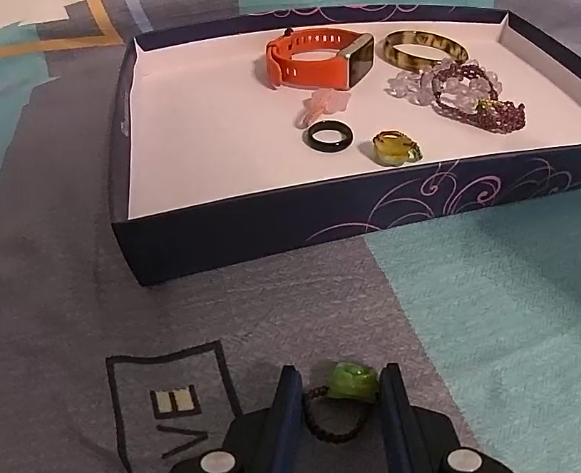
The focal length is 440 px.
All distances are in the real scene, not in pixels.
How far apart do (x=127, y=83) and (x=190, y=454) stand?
0.191 meters

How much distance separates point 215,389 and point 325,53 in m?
0.236

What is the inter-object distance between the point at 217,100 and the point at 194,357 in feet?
0.513

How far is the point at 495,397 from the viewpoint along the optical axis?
0.121m

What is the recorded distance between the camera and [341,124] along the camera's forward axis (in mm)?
214

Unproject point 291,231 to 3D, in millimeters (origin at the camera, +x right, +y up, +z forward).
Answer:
(0, 2, 157)

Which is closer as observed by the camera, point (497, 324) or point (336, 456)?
point (336, 456)

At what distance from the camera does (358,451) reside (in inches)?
4.45

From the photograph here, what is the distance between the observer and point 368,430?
4.61 inches

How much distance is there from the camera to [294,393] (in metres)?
0.106

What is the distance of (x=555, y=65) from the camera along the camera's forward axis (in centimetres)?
26.9

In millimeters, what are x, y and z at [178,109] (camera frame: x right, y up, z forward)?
(-64, 72, 236)

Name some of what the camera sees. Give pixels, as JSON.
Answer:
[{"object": "green-stone ring", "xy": [348, 384]}]

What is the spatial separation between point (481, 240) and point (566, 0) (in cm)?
41.8

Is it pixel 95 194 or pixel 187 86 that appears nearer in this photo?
pixel 95 194

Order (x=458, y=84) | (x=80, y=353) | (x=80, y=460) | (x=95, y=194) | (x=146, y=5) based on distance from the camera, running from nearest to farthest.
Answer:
(x=80, y=460)
(x=80, y=353)
(x=95, y=194)
(x=458, y=84)
(x=146, y=5)

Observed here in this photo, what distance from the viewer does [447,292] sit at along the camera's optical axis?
0.150 metres

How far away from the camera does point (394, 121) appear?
22.3 cm
